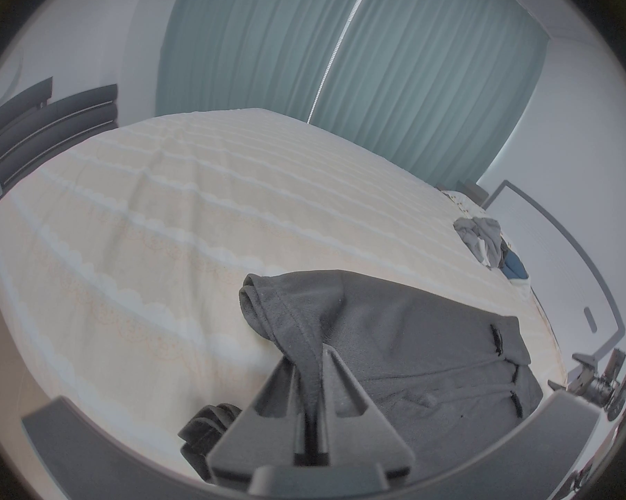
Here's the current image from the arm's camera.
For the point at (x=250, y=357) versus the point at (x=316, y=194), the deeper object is the point at (x=316, y=194).
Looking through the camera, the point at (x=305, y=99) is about 118.1 cm away.
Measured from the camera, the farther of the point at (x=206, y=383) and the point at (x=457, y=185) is the point at (x=457, y=185).
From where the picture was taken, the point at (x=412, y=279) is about 24.4 cm away.
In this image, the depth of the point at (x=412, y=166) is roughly 141.5 cm.
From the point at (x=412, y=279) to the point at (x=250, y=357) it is 23.6 cm.
